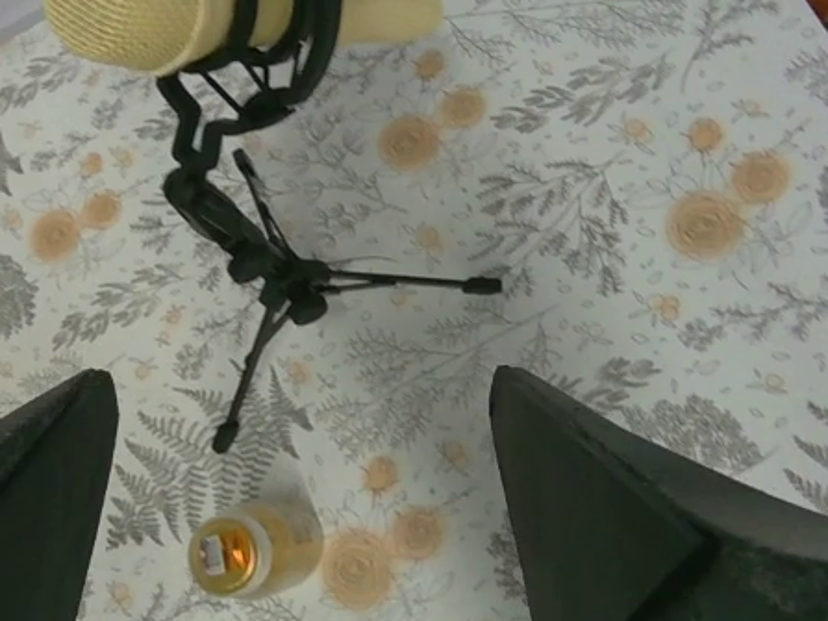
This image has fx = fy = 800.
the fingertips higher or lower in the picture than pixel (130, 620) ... higher
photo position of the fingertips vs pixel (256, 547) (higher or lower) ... higher
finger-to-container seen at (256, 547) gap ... 26.5 cm
